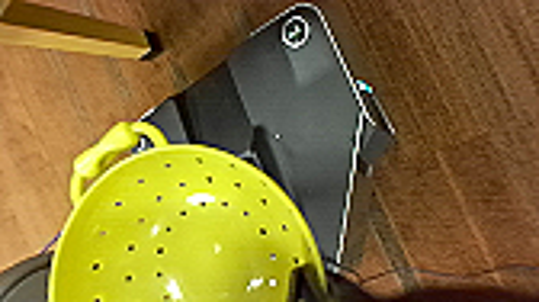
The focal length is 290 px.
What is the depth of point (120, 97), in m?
1.22
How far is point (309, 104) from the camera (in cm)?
56.1
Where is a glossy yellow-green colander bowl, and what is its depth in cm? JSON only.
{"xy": [178, 236], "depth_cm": 15.7}
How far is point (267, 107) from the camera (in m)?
0.61
